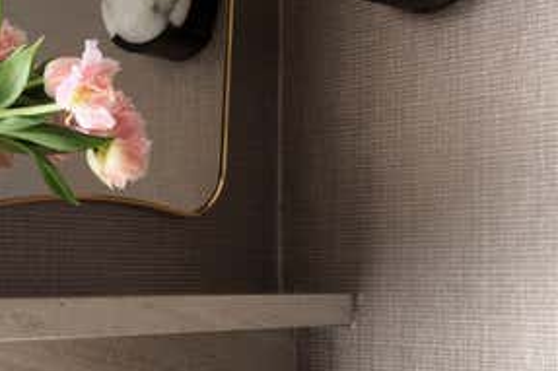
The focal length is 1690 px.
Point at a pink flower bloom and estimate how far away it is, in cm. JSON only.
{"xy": [123, 150], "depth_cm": 143.3}
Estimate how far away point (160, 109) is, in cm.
178.1
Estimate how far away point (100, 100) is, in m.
1.376
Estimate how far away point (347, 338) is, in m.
1.880
